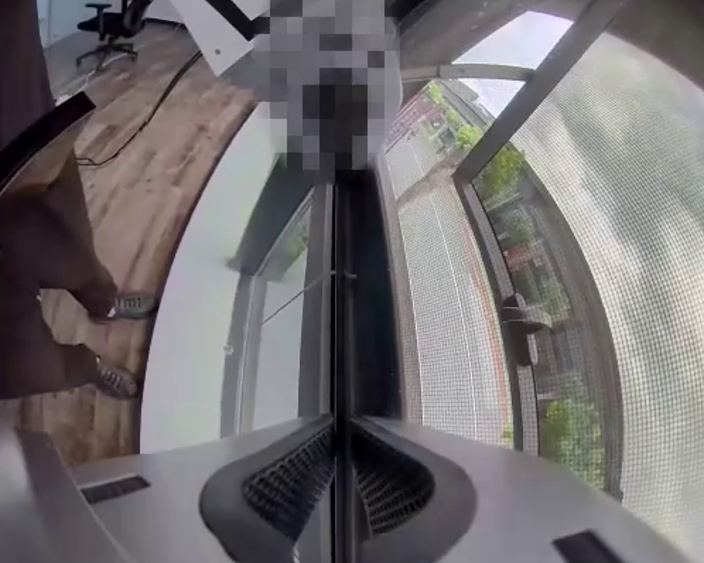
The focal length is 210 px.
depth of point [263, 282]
approximately 36.1 inches
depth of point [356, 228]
approximately 5.9 inches
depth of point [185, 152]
approximately 41.7 inches
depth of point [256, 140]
approximately 53.1 inches
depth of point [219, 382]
approximately 29.0 inches
